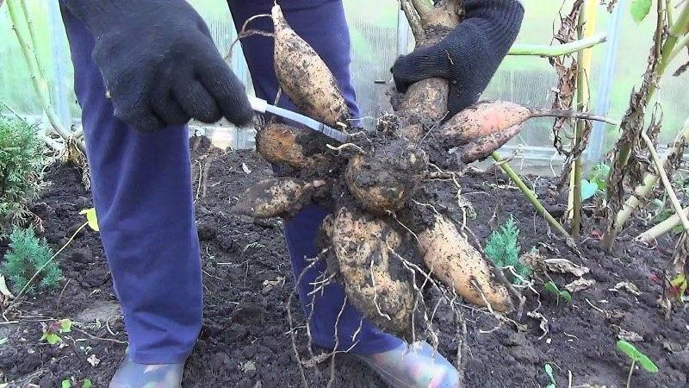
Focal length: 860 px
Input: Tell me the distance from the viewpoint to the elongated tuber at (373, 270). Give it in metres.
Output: Its depth is about 1.075 m.
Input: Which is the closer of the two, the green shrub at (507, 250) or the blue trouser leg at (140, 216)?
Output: Should be the blue trouser leg.
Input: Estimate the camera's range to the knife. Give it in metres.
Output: 1.080 m.
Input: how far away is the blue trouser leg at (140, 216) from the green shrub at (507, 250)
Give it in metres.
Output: It comes to 0.652 m.
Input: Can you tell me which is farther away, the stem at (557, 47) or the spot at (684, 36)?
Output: I'd go with the spot at (684, 36).
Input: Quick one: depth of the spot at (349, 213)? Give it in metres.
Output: Somewhere near 1.091 m.
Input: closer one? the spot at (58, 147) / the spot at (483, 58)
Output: I'd say the spot at (483, 58).
